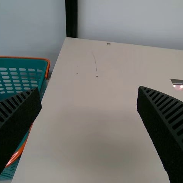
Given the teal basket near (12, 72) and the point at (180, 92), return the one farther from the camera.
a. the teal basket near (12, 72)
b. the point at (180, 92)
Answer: a
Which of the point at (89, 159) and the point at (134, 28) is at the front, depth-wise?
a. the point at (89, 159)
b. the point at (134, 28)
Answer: a
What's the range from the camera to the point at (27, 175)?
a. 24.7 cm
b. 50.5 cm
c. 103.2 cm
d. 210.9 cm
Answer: a
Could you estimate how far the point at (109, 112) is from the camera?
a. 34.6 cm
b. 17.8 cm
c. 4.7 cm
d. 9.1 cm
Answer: a
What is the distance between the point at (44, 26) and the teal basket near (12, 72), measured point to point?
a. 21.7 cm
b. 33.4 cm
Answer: a
